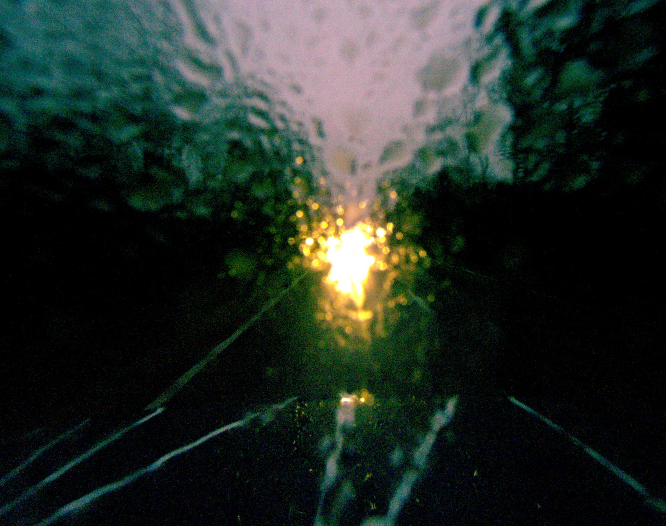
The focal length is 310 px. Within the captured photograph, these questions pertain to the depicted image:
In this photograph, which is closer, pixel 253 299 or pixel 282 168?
pixel 253 299

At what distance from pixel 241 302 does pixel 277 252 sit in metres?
23.6

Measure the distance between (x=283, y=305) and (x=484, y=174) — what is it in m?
39.0

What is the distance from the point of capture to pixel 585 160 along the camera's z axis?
633 inches

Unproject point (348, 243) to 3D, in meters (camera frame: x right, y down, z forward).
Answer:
(1.49, -1.84, 30.02)

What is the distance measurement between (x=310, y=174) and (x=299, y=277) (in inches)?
1537

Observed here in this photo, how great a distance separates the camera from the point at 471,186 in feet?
130

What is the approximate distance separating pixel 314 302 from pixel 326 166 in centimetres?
5467

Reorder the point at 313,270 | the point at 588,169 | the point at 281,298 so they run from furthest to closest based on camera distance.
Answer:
the point at 588,169 > the point at 313,270 > the point at 281,298

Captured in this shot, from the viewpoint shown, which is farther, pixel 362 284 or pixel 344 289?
pixel 362 284

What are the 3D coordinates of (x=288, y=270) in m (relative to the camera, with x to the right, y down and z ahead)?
(-2.15, 0.37, 15.46)

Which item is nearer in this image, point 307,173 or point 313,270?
point 313,270

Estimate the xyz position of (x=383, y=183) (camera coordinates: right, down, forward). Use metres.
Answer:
(12.36, -19.68, 76.04)

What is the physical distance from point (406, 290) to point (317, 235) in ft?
213

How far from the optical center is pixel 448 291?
8845mm

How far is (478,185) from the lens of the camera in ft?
128

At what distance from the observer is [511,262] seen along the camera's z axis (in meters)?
21.1

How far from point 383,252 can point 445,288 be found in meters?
16.5

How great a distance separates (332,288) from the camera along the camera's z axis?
972cm

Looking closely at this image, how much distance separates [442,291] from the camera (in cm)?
886

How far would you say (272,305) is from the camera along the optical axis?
25.4ft

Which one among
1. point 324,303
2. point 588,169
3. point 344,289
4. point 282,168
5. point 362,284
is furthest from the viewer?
point 282,168

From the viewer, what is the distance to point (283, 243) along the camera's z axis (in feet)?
123
